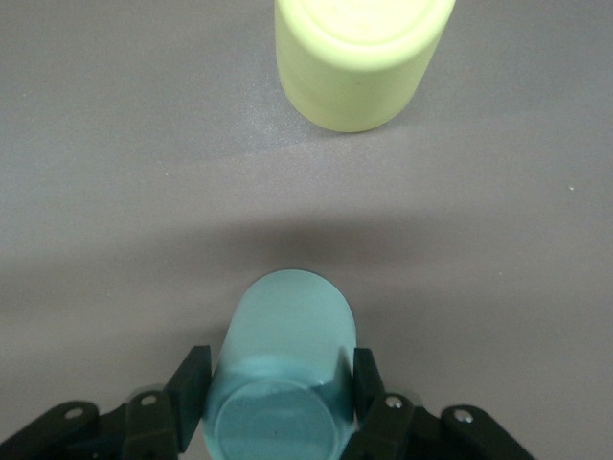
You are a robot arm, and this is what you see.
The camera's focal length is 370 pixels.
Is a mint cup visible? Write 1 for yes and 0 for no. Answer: 1
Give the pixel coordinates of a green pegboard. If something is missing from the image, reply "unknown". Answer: unknown
